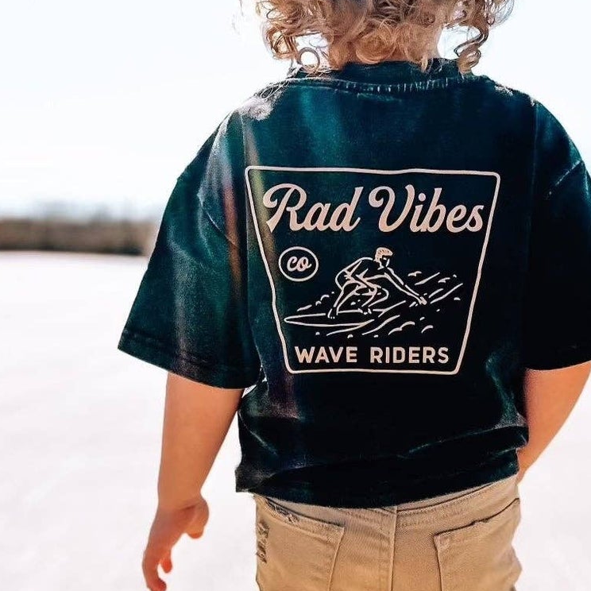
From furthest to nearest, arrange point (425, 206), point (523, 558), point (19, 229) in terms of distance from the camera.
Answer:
1. point (19, 229)
2. point (523, 558)
3. point (425, 206)

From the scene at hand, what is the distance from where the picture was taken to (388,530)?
1.21 meters

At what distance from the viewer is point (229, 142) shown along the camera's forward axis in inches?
48.9

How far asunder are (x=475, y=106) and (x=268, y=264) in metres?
0.30

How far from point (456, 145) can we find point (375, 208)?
0.12 meters

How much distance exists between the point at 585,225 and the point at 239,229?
0.42 m

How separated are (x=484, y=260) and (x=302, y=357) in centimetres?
24

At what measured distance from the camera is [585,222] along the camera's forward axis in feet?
4.14

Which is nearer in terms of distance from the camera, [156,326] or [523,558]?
[156,326]

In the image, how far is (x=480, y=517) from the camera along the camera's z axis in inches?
49.1

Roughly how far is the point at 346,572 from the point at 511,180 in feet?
1.59

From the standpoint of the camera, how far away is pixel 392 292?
3.94 feet

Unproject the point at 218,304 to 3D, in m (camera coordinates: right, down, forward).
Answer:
(-0.09, 0.01, 1.29)

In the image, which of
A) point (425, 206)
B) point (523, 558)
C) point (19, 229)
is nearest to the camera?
point (425, 206)

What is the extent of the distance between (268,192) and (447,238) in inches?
8.3

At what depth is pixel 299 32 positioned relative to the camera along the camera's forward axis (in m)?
1.29

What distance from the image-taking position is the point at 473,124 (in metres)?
1.20

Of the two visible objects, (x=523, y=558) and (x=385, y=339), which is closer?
(x=385, y=339)

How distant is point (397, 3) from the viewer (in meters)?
1.21

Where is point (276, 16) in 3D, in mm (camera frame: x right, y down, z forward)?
(-24, -345, 1308)

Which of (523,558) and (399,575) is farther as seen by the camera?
(523,558)

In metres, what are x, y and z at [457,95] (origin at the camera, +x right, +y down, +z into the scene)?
(0.19, -0.23, 1.21)

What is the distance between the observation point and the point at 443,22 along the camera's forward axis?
1.25 m
